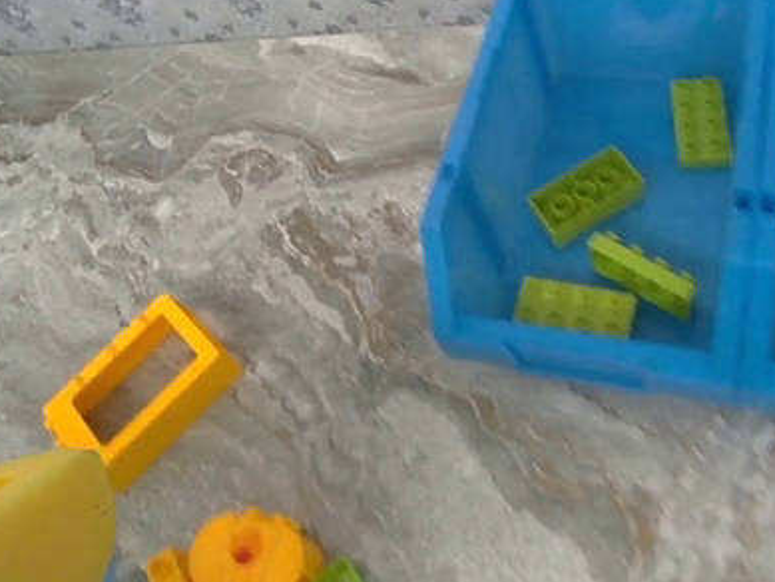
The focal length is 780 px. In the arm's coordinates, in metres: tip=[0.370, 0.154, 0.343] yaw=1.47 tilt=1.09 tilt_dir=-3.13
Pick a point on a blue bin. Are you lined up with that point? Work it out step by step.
Blue bin: at (642, 363)
Spot straight below the gripper: below the picture
Gap right in the picture ≈ 0.017 m
Gap up in the picture ≈ 0.124 m
Picture right, in the arm's axes = (cos(yaw), sin(yaw)) = (cos(1.47), sin(1.47)) = (0.101, 0.995)
Picture up, in the arm's axes = (-sin(yaw), cos(yaw)) = (-0.995, 0.101)
Move = gap right × picture right + gap up × picture up = 0.017 × (0.101, 0.995) + 0.124 × (-0.995, 0.101) = (-0.122, 0.029) m
Goal = tip + move = (0.370, 0.154) + (-0.122, 0.029) = (0.248, 0.183) m
Distance to move = √((-0.122)² + 0.029²) = 0.125 m
Lined up (within 0.02 m)? 0.125 ≥ 0.02, so no
